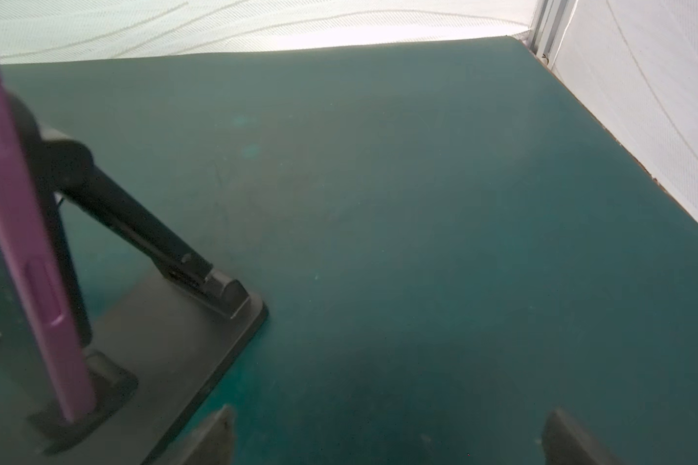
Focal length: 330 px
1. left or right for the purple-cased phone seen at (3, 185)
Left.
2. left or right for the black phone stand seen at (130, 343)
Left.
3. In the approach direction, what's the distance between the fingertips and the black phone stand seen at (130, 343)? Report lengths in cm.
5.8 centimetres.
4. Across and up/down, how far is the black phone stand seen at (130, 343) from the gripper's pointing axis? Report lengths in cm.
12.0 centimetres left, then 2.4 centimetres down.
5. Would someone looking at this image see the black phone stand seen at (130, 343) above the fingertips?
Yes.
